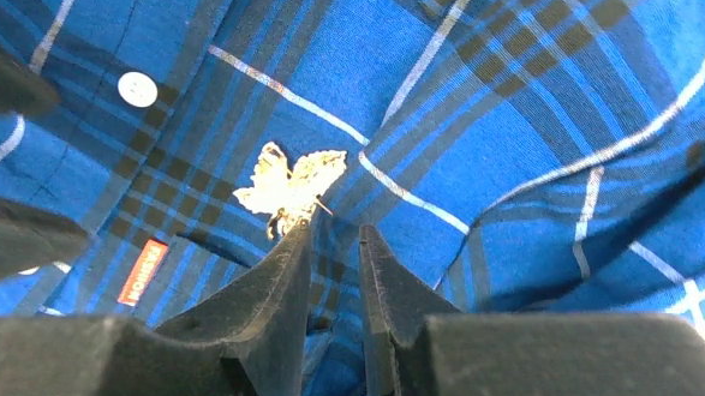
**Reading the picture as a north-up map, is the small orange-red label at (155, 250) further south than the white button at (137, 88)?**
yes

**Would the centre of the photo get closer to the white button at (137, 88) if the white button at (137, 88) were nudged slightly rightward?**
yes

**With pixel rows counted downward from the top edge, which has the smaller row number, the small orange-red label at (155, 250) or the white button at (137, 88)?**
the white button

